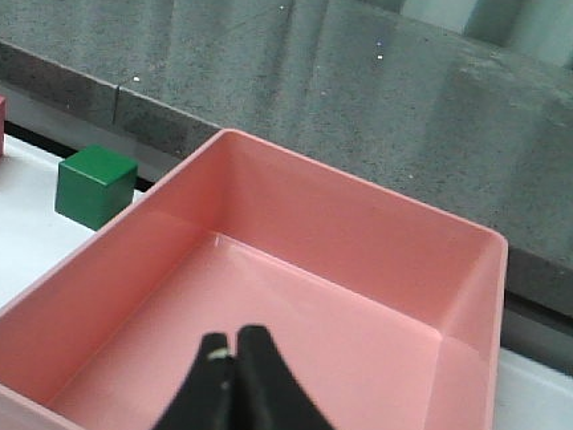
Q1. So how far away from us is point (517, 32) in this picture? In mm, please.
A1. It's roughly 1109 millimeters from the lens.

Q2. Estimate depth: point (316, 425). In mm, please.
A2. About 83 millimeters from the camera.

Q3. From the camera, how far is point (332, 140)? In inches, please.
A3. About 23.5 inches.

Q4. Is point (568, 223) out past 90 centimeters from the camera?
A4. No

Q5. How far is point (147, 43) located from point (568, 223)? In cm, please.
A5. I get 43.7 centimeters.

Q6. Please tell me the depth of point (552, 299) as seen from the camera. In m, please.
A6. It's about 0.531 meters away.

